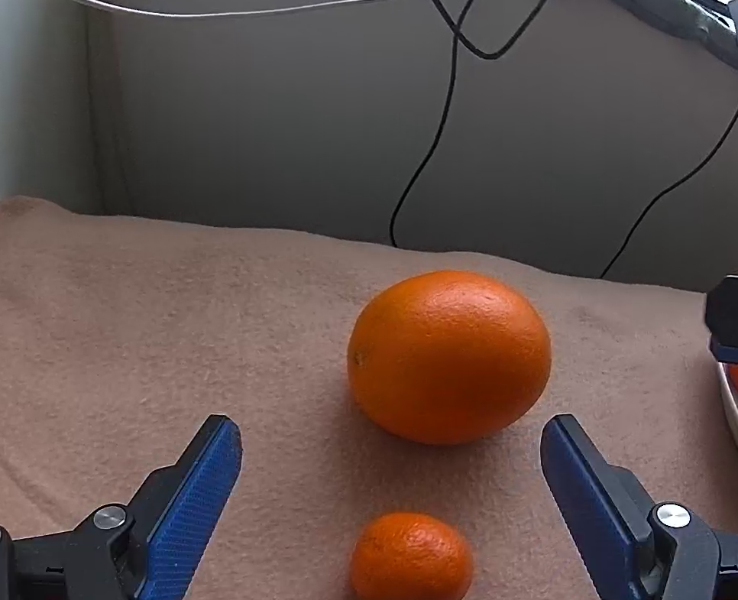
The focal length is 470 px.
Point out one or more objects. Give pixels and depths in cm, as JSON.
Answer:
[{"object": "pink cloth", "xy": [95, 369], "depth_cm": 16.1}, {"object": "big orange", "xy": [451, 358], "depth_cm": 14.3}, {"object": "grey sill wall", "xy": [325, 109], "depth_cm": 32.5}, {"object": "small mandarin", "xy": [412, 565], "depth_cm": 11.5}]

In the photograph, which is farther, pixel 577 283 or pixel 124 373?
pixel 577 283

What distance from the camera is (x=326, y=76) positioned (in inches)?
12.07

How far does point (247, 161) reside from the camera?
0.35 meters

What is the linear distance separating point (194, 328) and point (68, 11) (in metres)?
0.24

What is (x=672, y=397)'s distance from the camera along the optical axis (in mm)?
217

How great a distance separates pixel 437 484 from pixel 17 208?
25.2 cm

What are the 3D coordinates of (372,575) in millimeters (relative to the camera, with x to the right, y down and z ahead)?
(0, 78, 116)

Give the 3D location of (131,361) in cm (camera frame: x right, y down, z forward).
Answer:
(-9.4, 2.4, 16.8)

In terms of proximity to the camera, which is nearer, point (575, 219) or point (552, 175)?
point (552, 175)

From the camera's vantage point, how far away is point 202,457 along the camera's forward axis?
9.4 cm

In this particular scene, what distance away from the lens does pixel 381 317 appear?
153mm

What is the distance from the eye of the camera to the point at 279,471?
0.509 feet

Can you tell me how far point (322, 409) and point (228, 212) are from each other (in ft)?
0.86

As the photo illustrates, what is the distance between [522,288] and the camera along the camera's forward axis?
248 millimetres

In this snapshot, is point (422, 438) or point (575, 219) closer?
point (422, 438)

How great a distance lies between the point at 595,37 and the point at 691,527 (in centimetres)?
34.9

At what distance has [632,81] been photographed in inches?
12.30
